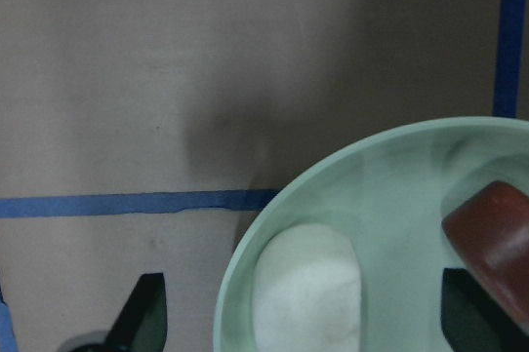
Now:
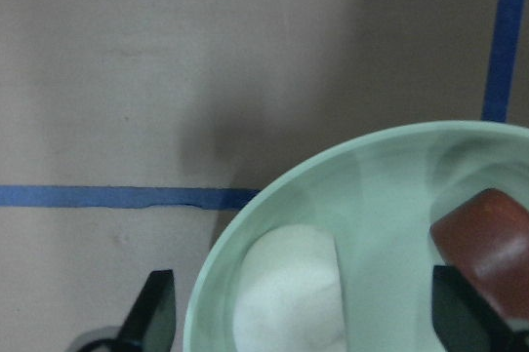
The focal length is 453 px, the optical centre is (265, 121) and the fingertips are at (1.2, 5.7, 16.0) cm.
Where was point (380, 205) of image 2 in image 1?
[391, 201]
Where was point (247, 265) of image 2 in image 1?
[266, 265]
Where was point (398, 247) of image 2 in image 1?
[412, 241]
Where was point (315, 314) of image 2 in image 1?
[331, 310]
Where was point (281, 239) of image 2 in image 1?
[298, 238]
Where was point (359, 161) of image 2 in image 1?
[368, 160]
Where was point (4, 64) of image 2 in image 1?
[42, 83]
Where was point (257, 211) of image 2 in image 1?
[275, 212]
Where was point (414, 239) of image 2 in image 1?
[426, 233]
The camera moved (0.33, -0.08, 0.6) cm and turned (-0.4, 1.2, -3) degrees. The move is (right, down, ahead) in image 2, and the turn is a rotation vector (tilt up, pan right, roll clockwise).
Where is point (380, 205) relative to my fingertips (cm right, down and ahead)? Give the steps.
Match in image 1: (391, 201)
Lens distortion: small
Corrected for the turn = (391, 201) rotated by (0.4, -1.2, 3) degrees = (376, 204)
Parallax in x = 376 - 380 = -4 px, too small to triangulate
Estimated depth ~ 18.5 cm
Right of the camera = (x - centre x) * depth / focal length = (380 - 265) * 18.5 / 453 = 4.7 cm
Down from the camera = (y - centre y) * depth / focal length = (205 - 121) * 18.5 / 453 = 3.4 cm
From the fingertips = (right, down, depth) - fingertips = (4.7, 3.4, 18.5) - (1.2, 5.7, 16.0) = (3.5, -2.3, 2.5) cm
Would the fingertips close on that exact spot? no
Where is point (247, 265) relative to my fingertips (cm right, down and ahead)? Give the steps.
Match in image 1: (266, 265)
Lens distortion: small
Corrected for the turn = (266, 265) rotated by (0.4, -1.2, 3) degrees = (249, 261)
Parallax in y = 261 - 265 = -4 px, too small to triangulate
Estimated depth ~ 16.9 cm
Right of the camera = (x - centre x) * depth / focal length = (247 - 265) * 16.9 / 453 = -0.7 cm
Down from the camera = (y - centre y) * depth / focal length = (265 - 121) * 16.9 / 453 = 5.4 cm
From the fingertips = (right, down, depth) - fingertips = (-0.7, 5.4, 16.9) - (1.2, 5.7, 16.0) = (-1.9, -0.3, 0.9) cm
Would the fingertips close on that exact spot? maybe
